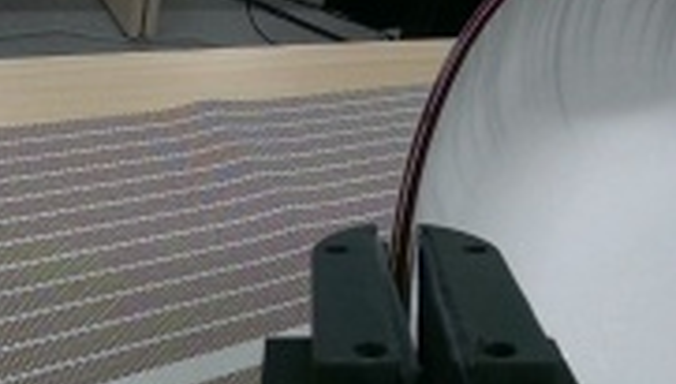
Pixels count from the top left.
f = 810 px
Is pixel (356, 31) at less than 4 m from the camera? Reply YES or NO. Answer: YES
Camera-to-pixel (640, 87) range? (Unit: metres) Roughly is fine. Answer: 0.18 m.
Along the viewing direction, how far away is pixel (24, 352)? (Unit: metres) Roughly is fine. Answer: Around 0.27 m.
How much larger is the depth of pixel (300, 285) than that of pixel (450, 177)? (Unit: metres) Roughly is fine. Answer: Approximately 0.19 m.
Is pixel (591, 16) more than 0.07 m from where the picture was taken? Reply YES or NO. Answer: YES
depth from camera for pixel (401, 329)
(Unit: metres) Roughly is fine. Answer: Depth: 0.08 m.
